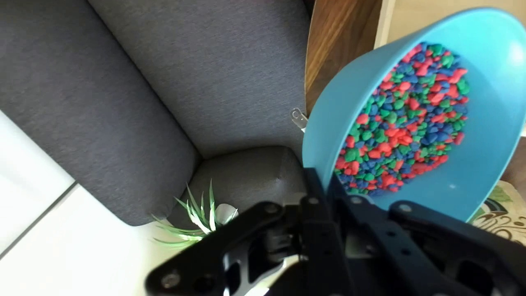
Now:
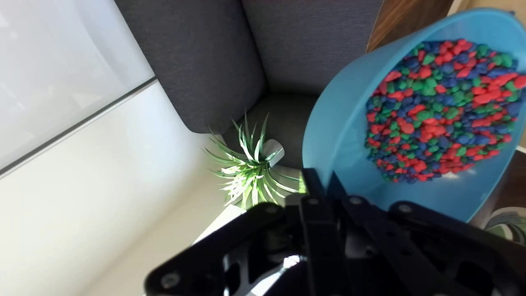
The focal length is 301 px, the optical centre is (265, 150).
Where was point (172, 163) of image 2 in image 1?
[121, 269]
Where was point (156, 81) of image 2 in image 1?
[78, 186]
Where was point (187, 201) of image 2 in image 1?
out of view
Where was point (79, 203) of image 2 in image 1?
out of view
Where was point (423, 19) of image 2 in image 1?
[350, 50]
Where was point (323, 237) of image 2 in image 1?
on the gripper
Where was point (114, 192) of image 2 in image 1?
out of view
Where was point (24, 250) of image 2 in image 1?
out of view
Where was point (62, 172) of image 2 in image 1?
out of view
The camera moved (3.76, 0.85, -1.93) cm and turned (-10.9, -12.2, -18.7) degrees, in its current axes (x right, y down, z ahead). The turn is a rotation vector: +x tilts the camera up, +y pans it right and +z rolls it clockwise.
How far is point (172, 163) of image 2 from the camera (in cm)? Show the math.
Same point in image 1: (121, 269)
Lens distortion: small
Corrected for the turn = (121, 269) rotated by (10.9, 12.2, 18.7) degrees = (179, 165)
Shift in x = 179 − 172 = 7 px, too small to triangulate
Depth by eye ≈ 148.4 cm
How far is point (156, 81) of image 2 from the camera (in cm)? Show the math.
Same point in image 1: (78, 186)
Lens distortion: small
Corrected for the turn = (78, 186) rotated by (10.9, 12.2, 18.7) degrees = (162, 82)
Shift in x = 162 − 156 = 6 px, too small to triangulate
Depth by eye ≈ 130.7 cm
